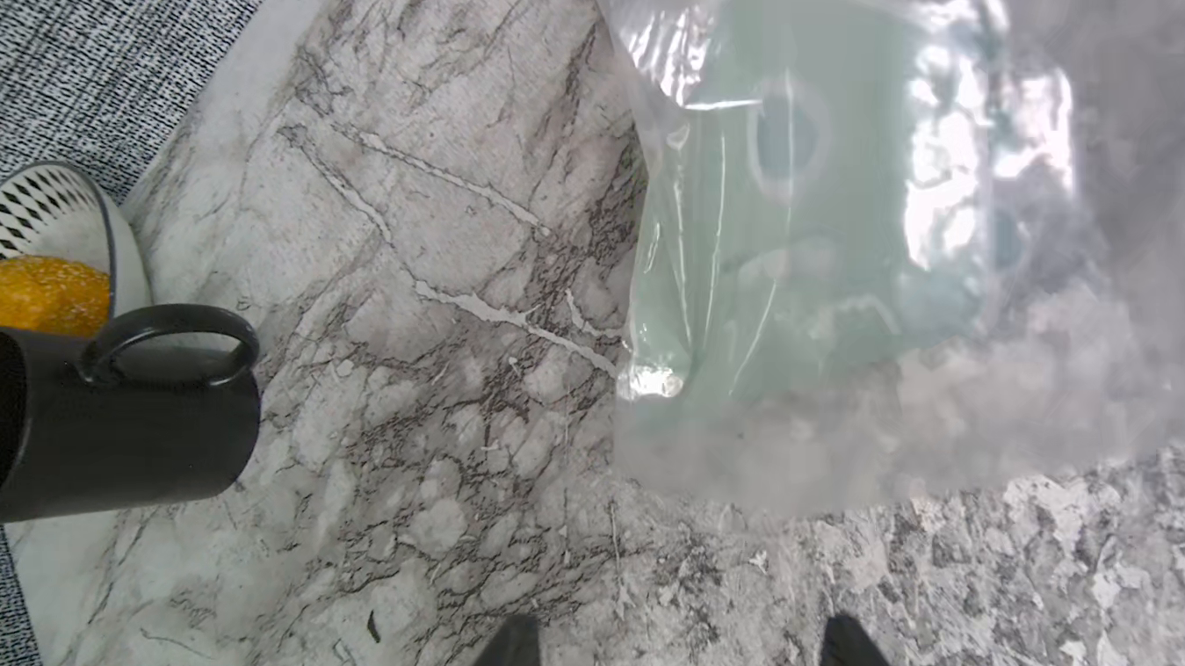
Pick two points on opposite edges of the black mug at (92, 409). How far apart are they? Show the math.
Actual span ≈ 7.8 cm
Endpoints: (84, 340), (104, 510)
Span in pixels = √((104 - 84)² + (510 - 340)²) = 171 px
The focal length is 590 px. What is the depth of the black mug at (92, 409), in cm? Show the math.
Distance from the camera = focal length · actual span / span in pixels = 590 · 7.8 / 171 = 26.9 cm
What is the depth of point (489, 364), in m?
0.275
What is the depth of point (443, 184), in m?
0.298
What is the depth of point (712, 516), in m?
0.232
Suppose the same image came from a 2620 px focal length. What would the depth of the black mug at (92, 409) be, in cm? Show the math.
Distance from the camera = focal length · actual span / span in pixels = 2620 · 7.8 / 171 = 119.5 cm
